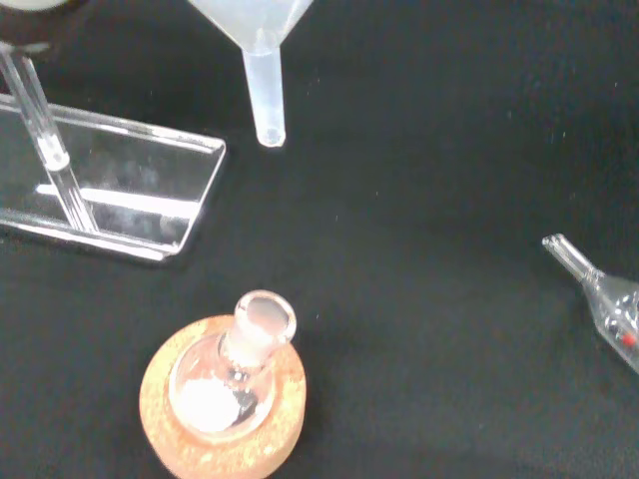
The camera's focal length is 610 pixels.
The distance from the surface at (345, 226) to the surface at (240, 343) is 15.6 cm.
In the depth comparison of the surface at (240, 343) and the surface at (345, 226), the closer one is the surface at (240, 343).
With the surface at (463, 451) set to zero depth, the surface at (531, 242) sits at 8.0 cm.
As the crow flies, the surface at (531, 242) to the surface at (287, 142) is 17.9 cm.
